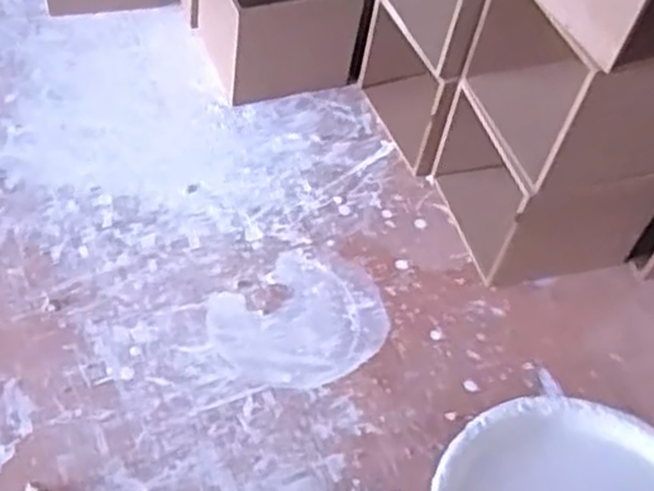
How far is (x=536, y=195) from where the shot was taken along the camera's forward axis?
551 mm

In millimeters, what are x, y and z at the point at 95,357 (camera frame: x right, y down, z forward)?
(-159, 76, 552)

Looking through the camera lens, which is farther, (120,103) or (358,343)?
(120,103)

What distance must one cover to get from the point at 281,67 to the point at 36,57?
0.234m

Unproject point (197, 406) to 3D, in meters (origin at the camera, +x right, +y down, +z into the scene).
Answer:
(-0.087, 0.105, 0.545)

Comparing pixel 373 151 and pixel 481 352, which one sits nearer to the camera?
pixel 481 352

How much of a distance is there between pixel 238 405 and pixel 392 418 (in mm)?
101

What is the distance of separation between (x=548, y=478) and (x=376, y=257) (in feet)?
0.670

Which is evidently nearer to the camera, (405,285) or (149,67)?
(405,285)

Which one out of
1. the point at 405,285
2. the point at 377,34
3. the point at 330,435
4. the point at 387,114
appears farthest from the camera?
the point at 387,114

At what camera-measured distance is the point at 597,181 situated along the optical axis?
1.814 feet

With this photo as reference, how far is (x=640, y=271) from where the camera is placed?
0.652 meters

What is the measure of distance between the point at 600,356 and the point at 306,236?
21.9cm

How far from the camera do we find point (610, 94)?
47.3 cm

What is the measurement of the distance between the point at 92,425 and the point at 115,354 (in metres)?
0.050

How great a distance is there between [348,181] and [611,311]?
21.3 cm

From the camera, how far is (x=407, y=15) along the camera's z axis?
0.677 meters

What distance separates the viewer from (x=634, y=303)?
2.104ft

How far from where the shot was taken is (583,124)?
494 millimetres

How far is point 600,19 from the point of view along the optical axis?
17.38 inches

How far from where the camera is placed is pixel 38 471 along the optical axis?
0.505 meters

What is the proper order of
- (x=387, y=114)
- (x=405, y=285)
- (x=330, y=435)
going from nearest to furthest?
1. (x=330, y=435)
2. (x=405, y=285)
3. (x=387, y=114)

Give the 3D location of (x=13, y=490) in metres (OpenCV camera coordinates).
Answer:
(-0.192, 0.149, 0.496)
